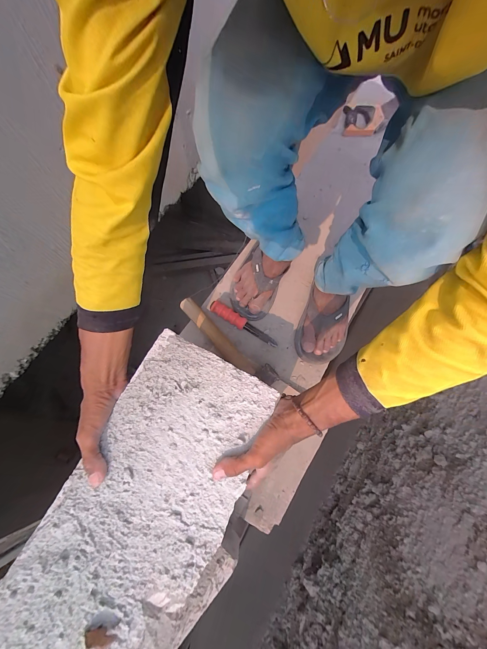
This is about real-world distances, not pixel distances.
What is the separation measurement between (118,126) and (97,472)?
0.364 m

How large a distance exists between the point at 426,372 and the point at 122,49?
0.347 metres

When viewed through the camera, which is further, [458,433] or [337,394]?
[458,433]

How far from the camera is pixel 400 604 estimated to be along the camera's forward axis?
342mm

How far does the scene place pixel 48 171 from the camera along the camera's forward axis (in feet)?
2.167

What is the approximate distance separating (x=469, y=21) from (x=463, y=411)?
0.481 metres

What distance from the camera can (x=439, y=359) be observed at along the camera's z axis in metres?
0.224

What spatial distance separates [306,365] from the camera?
1.969 feet

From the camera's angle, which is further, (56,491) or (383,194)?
(56,491)

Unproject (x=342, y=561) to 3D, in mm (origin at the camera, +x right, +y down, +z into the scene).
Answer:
(192, 458, 493)

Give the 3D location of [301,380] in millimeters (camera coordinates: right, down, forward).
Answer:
(134, 130, 590)

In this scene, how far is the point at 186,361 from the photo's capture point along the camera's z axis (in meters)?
0.369

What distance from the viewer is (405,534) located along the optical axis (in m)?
0.396

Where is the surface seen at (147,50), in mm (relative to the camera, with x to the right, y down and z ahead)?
(-69, -197, 183)

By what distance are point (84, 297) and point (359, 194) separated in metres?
0.783

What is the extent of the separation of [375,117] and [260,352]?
2.785ft

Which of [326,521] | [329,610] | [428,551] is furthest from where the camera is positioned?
[326,521]

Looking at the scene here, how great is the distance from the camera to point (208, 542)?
30.5cm

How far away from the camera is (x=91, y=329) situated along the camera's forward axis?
314mm

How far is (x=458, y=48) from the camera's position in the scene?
166mm

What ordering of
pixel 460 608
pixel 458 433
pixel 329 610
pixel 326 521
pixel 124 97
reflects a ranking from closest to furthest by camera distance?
pixel 124 97 → pixel 460 608 → pixel 458 433 → pixel 329 610 → pixel 326 521

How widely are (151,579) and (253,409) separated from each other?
0.729ft

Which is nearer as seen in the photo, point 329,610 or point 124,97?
point 124,97
